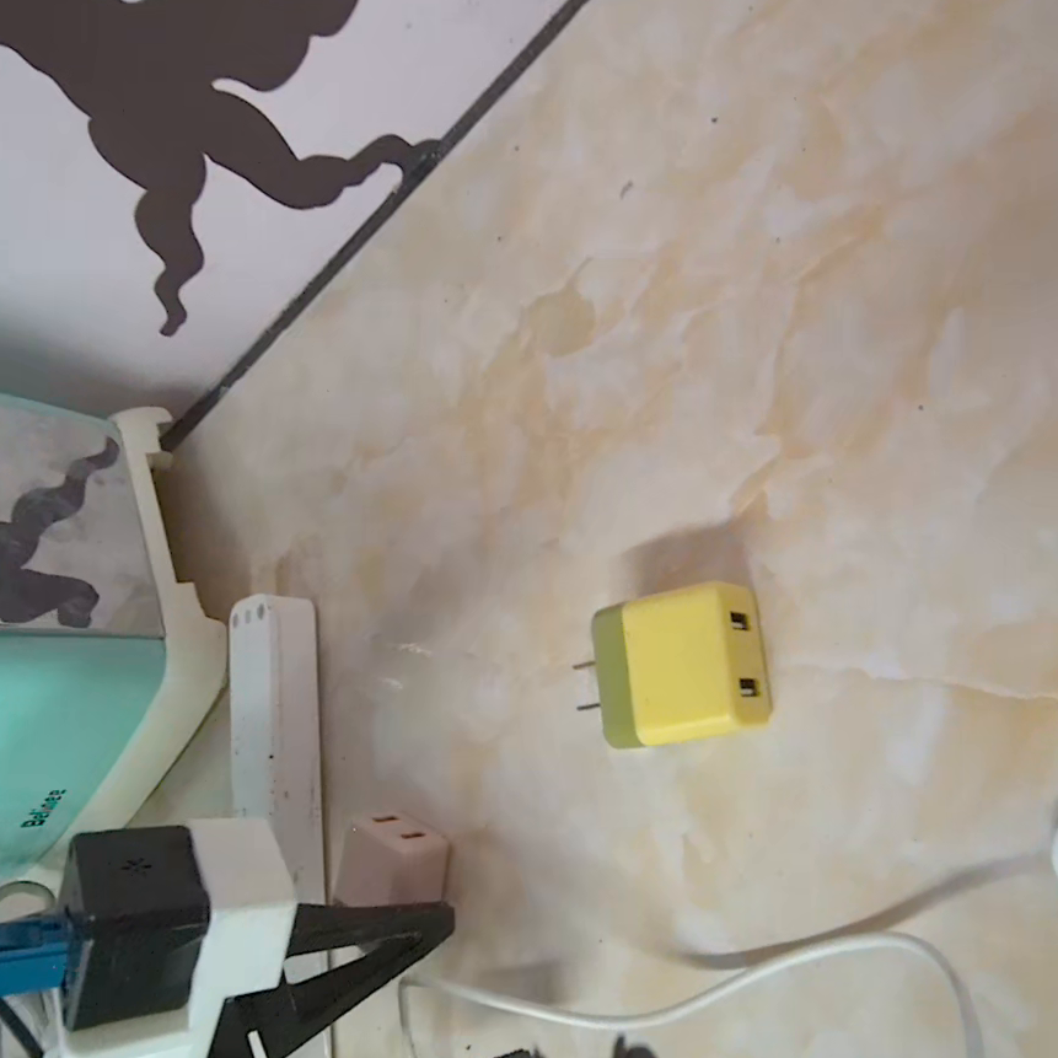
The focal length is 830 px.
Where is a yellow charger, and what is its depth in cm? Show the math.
Location: (685, 665)
Opposite edges: (596, 681), (766, 649)
Span in the image = √((766 − 596)² + (681 − 649)²) = 173 px
Actual span ≈ 5.3 cm
Depth = focal length × actual span ÷ span in the image = 830 × 5.3 ÷ 173 = 25.4 cm
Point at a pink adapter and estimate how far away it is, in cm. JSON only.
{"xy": [396, 859], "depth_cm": 33.0}
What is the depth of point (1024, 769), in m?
0.21
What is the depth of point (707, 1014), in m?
0.26
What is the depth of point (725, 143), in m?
0.28
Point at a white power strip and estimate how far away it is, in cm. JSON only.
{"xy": [277, 689], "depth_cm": 38.2}
